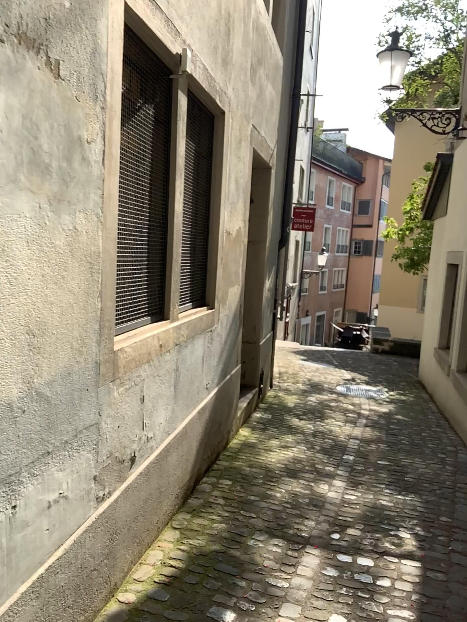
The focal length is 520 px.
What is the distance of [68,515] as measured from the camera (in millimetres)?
1759

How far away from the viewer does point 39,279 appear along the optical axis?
1.48 metres

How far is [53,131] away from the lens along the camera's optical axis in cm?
149

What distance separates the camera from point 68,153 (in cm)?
157

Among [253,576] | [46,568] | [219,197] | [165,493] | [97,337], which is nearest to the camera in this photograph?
[46,568]

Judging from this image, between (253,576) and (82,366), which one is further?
(253,576)

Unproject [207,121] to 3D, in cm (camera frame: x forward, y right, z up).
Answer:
(330, -18, 120)

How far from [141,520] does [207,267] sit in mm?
1637

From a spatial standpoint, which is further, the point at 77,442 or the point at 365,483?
the point at 365,483

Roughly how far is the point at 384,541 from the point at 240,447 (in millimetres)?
1629

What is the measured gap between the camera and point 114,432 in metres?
2.08

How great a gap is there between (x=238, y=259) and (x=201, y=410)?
4.72 feet

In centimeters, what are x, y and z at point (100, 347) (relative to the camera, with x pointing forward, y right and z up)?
(190, -49, -14)

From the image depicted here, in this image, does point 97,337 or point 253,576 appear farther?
point 253,576

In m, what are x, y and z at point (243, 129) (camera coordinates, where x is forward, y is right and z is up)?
(3.97, 0.07, 1.38)

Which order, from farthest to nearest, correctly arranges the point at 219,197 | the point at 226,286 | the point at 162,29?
the point at 226,286 > the point at 219,197 > the point at 162,29

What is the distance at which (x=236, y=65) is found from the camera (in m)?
3.60

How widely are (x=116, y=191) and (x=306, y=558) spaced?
196 cm

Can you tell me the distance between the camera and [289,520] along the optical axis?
9.84 feet

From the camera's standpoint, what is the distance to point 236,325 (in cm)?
461

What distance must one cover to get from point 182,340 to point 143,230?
29.0 inches

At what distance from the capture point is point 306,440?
4.60 metres

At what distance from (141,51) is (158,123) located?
1.11 feet
